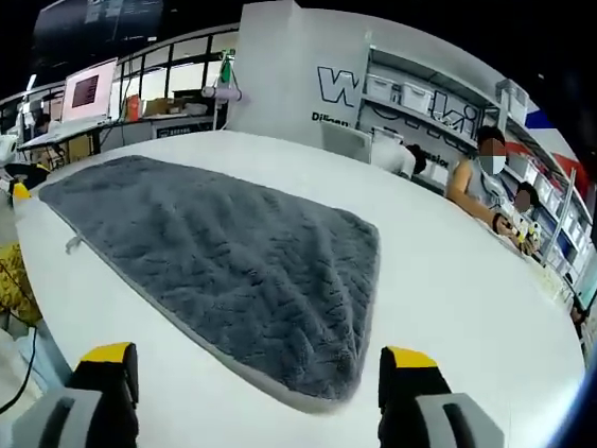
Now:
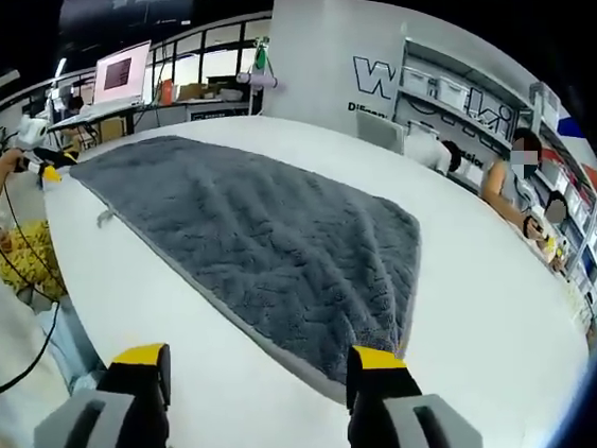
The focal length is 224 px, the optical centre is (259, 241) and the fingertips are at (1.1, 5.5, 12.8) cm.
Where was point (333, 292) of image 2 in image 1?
[289, 308]
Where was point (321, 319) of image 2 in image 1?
[278, 334]
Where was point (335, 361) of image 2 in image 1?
[294, 373]
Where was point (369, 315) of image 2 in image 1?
[325, 328]
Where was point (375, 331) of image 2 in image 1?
[332, 342]
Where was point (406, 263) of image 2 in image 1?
[364, 273]
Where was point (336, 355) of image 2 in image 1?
[294, 368]
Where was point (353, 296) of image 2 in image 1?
[309, 311]
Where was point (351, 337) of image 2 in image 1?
[308, 349]
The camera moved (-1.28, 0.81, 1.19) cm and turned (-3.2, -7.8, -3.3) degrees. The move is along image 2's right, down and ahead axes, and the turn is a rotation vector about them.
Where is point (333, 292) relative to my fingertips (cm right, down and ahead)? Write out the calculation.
In image 1: (289, 308)
Lens distortion: too large to triangulate
Depth ≈ 17.8 cm
Right of the camera ≈ 6.2 cm
Down from the camera ≈ 4.3 cm
Offset = (right, down, depth) − fingertips = (6.2, 4.3, 17.8) − (1.1, 5.5, 12.8) = (5.1, -1.2, 5.0) cm
Would closing now pinch that exact spot? no
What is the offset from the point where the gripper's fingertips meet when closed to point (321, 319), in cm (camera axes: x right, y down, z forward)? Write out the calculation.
In image 1: (278, 334)
Lens distortion: too large to triangulate
Depth ≈ 15.8 cm
Right of the camera ≈ 4.7 cm
Down from the camera ≈ 5.9 cm
Offset = (right, down, depth) − fingertips = (4.7, 5.9, 15.8) − (1.1, 5.5, 12.8) = (3.6, 0.4, 3.0) cm
Would closing now pinch that exact spot? no
